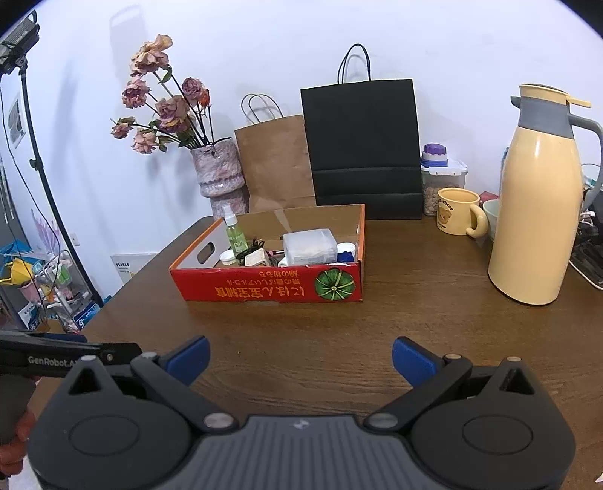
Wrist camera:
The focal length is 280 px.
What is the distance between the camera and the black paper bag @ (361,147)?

0.568 m.

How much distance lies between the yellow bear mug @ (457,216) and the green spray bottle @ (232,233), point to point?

0.455 m.

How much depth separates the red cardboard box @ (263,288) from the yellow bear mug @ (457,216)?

0.073 m.

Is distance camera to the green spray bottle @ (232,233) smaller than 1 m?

Yes.

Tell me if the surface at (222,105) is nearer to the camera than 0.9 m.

Yes.

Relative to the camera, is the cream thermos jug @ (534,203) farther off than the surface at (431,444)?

Yes.

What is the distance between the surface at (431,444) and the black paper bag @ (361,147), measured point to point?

0.618 m.

